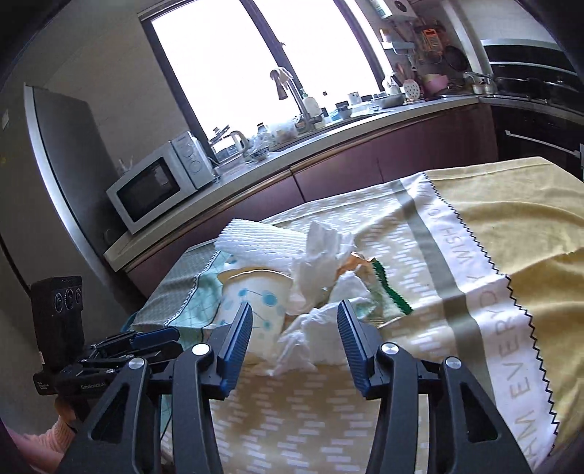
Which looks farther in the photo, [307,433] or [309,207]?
[309,207]

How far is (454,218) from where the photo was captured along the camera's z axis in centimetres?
23.2

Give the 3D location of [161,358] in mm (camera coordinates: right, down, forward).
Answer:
(-110, 88, 147)

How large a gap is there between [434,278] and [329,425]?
0.532ft

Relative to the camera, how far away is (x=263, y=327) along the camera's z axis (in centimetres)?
16.8

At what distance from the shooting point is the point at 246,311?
0.11 m

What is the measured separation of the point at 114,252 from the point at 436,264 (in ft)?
3.14

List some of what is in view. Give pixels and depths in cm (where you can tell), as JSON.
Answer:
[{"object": "green-edged wrapper", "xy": [386, 295], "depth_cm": 18.7}, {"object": "cup", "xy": [255, 305]}, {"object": "table", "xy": [511, 226]}, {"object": "microwave", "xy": [160, 182], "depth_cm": 75.4}, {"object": "sink tap", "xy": [281, 89], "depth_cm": 84.0}, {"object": "fridge", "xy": [61, 153]}]

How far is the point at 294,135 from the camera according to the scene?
1.08 meters

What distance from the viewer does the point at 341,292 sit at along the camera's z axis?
0.16m

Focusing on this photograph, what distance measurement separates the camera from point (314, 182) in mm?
741

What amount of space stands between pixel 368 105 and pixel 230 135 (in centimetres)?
87.3

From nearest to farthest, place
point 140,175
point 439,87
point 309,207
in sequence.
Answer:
1. point 309,207
2. point 140,175
3. point 439,87

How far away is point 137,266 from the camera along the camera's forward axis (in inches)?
26.34

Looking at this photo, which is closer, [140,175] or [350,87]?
[140,175]

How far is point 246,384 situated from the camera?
17.8cm

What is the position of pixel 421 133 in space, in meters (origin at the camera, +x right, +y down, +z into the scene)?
(0.574, -0.537, 0.779)

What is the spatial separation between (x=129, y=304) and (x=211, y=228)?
46.1cm
